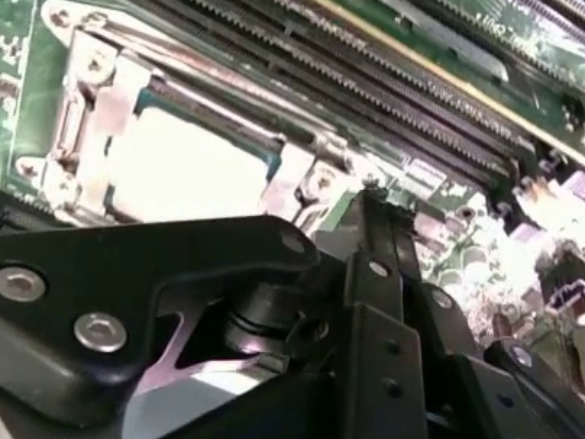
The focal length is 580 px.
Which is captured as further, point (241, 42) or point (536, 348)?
point (536, 348)

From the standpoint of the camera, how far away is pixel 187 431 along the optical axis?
0.226 feet

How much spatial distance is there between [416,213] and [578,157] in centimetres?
5.7

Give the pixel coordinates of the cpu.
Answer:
[177, 162]

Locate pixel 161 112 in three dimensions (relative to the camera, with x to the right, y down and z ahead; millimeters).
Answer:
(-35, -29, 161)

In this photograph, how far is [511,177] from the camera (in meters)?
0.15

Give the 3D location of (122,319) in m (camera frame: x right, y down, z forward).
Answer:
(-0.023, 0.013, 0.077)

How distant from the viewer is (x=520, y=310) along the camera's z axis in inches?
7.75

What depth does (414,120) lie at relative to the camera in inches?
6.20

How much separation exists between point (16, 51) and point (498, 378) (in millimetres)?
150

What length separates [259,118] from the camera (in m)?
0.16

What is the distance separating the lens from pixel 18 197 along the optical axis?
0.660ft

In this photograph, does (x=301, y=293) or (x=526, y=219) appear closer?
(x=301, y=293)

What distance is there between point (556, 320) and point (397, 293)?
11.0 cm

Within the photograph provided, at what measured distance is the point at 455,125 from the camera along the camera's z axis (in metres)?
0.15

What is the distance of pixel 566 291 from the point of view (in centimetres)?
17.7

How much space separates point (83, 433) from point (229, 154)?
0.11 m
